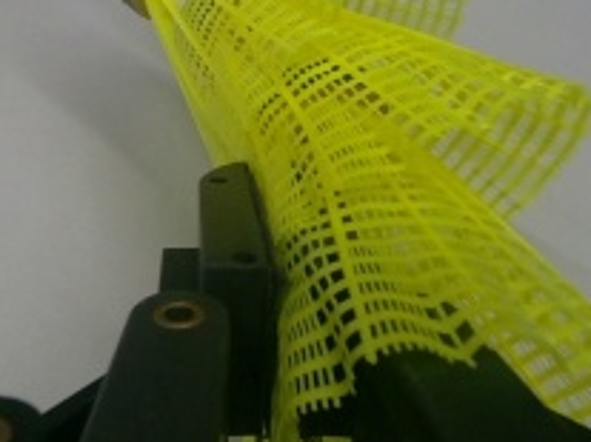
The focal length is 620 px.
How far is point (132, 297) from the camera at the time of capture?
127 millimetres

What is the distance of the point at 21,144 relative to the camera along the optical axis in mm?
141

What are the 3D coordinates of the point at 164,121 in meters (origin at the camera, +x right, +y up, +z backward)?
(-0.034, 0.025, -0.153)

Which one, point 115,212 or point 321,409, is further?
point 115,212

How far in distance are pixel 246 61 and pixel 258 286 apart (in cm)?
3.8

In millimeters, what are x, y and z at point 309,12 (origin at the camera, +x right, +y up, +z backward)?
(2, 34, -101)

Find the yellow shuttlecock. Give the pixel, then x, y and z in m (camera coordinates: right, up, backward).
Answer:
(349, 163), at (0.007, 0.008, -0.087)

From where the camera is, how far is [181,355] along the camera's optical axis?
2.51 inches

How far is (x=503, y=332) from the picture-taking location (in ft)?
0.251

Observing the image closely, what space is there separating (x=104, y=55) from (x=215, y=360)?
12.3cm

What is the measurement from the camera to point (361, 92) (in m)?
0.093

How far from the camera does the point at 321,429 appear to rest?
7.5 cm

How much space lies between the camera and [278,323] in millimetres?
81

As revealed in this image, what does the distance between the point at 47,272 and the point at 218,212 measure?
0.058 m

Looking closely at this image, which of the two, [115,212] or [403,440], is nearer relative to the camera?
[403,440]

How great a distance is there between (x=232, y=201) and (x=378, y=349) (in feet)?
0.099

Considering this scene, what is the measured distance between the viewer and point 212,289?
0.077 metres

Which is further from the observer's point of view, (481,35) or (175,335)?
(481,35)
